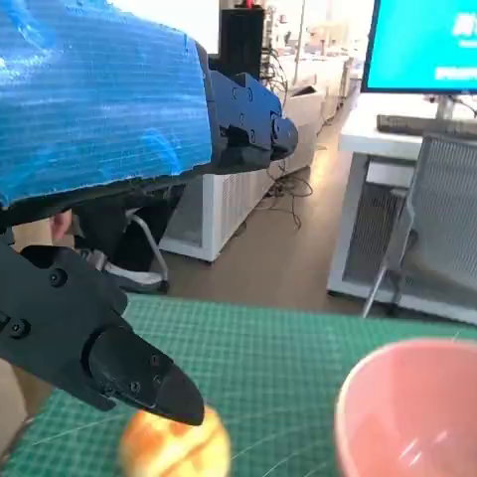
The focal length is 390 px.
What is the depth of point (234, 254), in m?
1.98
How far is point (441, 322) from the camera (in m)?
1.52
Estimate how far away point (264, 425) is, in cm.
31.9
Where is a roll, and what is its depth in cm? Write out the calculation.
Location: (175, 446)
Endpoints: (120, 441), (229, 441)
Apparent span = 229 − 120 = 109 px
True span ≈ 7.5 cm
Depth = focal length × true span / apparent span = 390 × 7.5 / 109 = 26.8 cm
